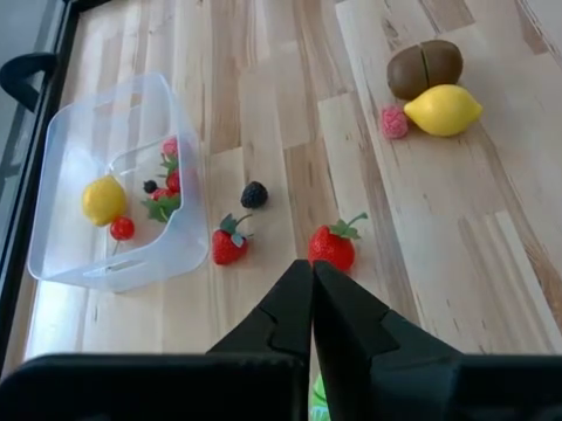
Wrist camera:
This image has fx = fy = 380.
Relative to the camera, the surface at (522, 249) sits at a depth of 276 mm.
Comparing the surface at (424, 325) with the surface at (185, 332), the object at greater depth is the surface at (185, 332).
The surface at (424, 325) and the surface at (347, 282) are 217 mm apart.
